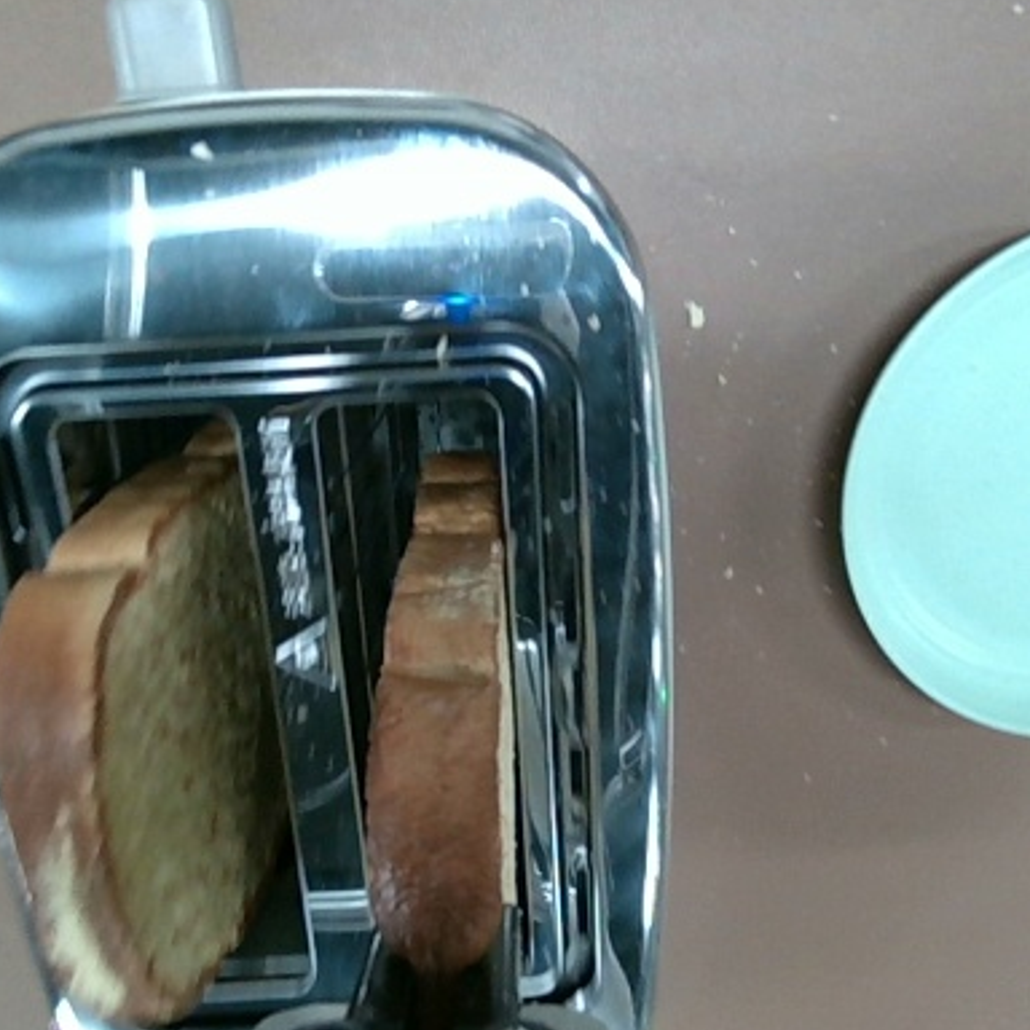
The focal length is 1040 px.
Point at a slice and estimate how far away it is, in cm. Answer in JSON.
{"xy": [130, 663], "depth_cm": 19.0}
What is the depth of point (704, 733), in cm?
43.0
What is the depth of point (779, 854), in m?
0.45
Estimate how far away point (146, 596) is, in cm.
19.7
